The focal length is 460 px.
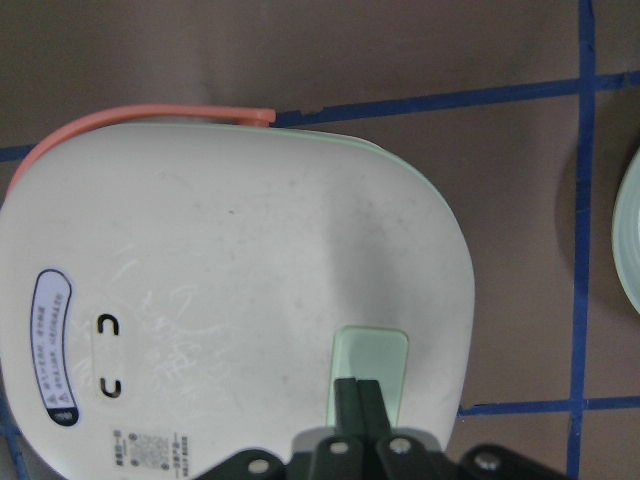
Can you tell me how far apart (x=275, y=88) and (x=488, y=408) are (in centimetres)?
29.3

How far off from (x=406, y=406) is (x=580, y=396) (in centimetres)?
26.1

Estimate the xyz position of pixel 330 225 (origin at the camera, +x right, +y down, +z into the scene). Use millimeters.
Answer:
(1, -4, 153)

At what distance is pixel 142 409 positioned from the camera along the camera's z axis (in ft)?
0.56

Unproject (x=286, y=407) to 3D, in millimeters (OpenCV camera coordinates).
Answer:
(-14, 62, 167)

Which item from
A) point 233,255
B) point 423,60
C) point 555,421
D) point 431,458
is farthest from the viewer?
point 555,421

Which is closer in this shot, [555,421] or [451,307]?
[451,307]

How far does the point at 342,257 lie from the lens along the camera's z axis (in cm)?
15.4

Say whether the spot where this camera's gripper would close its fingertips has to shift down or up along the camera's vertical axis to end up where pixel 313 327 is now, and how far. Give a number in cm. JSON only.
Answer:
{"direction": "up", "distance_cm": 2.9}

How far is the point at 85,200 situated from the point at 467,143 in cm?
24.6

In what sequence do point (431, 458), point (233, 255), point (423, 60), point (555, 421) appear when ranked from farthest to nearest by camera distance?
point (555, 421) > point (423, 60) > point (233, 255) > point (431, 458)

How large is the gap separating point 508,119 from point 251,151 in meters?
0.22

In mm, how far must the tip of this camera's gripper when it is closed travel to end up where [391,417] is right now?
14

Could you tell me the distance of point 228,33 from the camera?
1.026 feet

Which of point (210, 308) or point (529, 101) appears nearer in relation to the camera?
point (210, 308)

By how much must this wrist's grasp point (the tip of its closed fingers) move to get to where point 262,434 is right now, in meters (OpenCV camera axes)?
(-0.034, 0.013, 0.011)

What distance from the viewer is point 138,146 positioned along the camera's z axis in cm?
15.8

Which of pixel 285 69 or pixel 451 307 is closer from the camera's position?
pixel 451 307

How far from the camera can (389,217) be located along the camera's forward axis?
0.15 m

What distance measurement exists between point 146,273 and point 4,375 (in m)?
0.08

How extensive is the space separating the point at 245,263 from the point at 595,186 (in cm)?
27.0

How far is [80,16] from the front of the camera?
318mm

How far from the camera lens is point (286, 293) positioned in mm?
157

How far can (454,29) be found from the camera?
30.1 centimetres

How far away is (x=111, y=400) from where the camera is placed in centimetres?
17.2

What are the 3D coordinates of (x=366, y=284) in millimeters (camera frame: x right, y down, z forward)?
(14, 16, 155)

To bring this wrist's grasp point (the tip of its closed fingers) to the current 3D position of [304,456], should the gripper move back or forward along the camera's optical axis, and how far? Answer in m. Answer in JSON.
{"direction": "back", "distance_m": 0.042}
